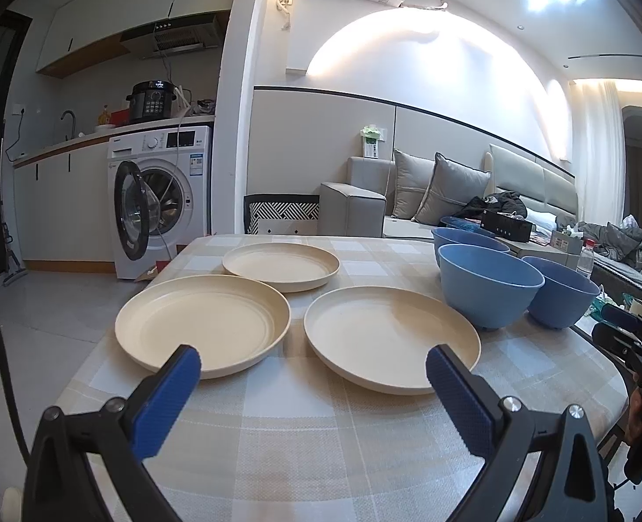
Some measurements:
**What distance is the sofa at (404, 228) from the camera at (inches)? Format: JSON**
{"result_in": 55.5}

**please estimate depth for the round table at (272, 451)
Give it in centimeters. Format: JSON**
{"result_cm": 14.9}

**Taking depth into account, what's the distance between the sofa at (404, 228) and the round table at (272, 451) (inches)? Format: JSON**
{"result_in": 54.5}

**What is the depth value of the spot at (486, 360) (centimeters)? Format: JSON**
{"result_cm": 25.6}

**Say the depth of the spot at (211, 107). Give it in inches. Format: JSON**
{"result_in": 47.0}

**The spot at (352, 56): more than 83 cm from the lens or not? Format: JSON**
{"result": true}

